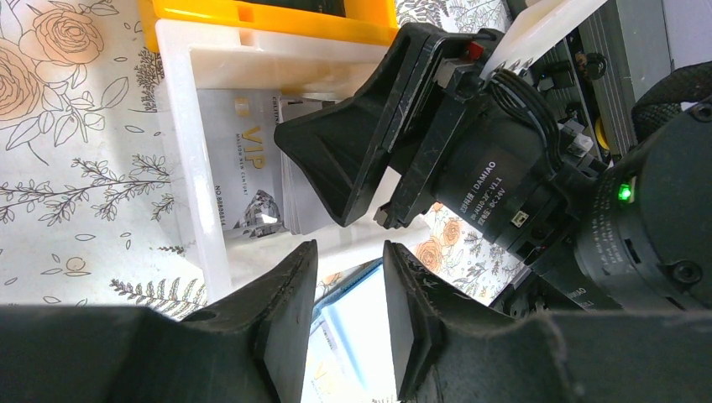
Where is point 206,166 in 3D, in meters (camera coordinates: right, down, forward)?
(-0.062, -0.016, 0.147)

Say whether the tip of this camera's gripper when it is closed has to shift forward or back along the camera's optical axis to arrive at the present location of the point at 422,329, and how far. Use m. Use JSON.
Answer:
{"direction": "back", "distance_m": 0.081}

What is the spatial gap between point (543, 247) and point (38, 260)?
0.24m

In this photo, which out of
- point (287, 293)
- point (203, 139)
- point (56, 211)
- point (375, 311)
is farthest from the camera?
point (375, 311)

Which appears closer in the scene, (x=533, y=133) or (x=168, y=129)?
(x=533, y=133)

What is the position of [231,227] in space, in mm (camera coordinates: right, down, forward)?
(-80, 14, 228)

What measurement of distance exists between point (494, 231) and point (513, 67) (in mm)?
73

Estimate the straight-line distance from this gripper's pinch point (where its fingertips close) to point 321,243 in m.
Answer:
0.10

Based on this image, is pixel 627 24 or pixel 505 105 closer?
pixel 505 105

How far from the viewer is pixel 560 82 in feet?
1.46

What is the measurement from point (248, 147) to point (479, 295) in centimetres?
31.2

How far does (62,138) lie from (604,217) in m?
0.24

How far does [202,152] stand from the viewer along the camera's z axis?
14.6 centimetres

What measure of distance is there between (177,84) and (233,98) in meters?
0.09

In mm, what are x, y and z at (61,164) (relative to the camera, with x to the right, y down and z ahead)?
(-148, -21, 179)

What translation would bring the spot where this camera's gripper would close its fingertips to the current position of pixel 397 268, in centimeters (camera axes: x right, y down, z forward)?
(1.4, 0.1, -3.8)

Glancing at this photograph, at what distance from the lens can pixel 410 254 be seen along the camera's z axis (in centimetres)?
12.5

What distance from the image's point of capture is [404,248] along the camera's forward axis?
0.13 m

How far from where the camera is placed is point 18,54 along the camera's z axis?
16.8 cm

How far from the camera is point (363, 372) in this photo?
0.29 m

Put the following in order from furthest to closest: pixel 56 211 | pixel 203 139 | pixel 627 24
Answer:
pixel 627 24 → pixel 56 211 → pixel 203 139

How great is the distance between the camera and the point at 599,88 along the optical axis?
0.43 m

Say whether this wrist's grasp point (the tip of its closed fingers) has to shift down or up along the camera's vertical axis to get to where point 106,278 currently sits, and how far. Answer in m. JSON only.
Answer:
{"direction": "down", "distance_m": 0.020}

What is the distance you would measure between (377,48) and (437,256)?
0.736 ft

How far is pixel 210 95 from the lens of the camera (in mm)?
215

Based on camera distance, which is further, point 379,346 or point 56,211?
point 379,346

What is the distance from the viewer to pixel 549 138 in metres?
0.14
